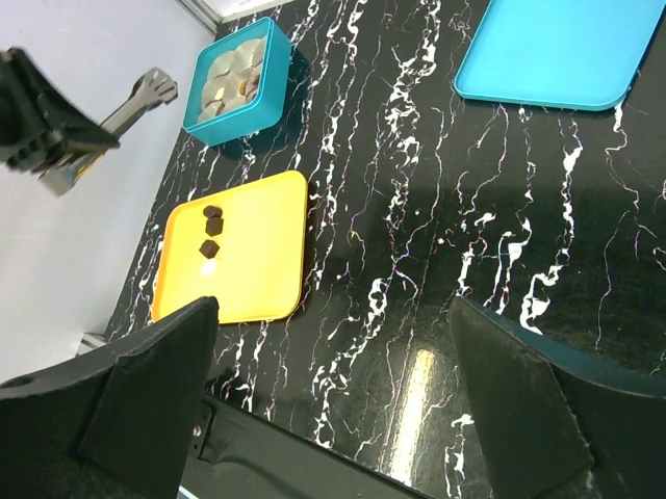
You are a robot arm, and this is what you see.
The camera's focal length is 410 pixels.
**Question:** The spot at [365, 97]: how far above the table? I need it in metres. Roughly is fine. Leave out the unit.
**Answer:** 0.00

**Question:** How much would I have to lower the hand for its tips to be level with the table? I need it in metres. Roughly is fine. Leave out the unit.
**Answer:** 0.30

